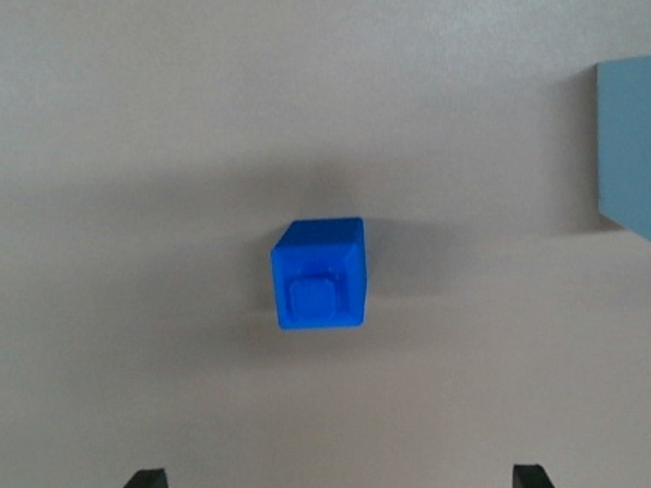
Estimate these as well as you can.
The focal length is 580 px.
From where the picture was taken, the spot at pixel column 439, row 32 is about 13.0in away.
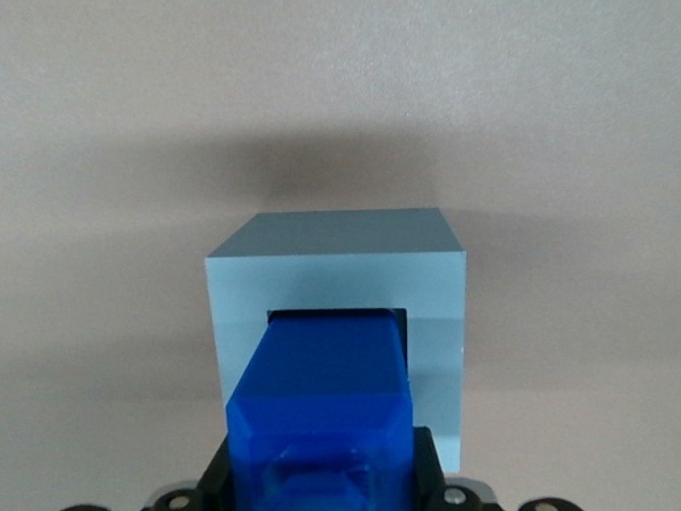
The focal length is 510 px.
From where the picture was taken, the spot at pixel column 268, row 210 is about 9.8in away.
